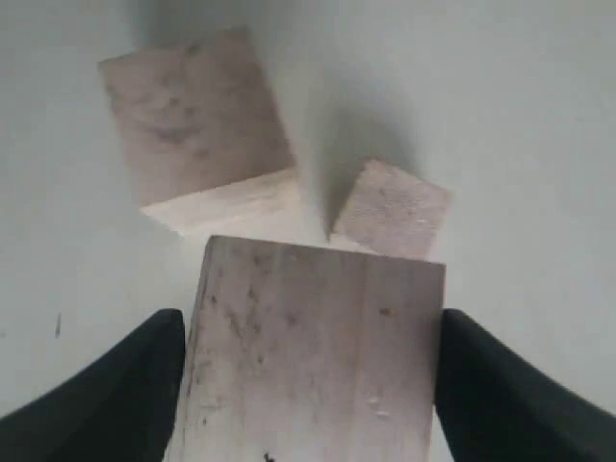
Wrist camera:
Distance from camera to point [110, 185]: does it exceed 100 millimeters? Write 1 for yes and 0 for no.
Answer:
1
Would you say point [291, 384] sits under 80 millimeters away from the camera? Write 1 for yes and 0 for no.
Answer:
0
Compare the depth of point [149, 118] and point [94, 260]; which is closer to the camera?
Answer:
Point [149, 118].
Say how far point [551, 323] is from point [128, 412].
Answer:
I get 272 millimeters.
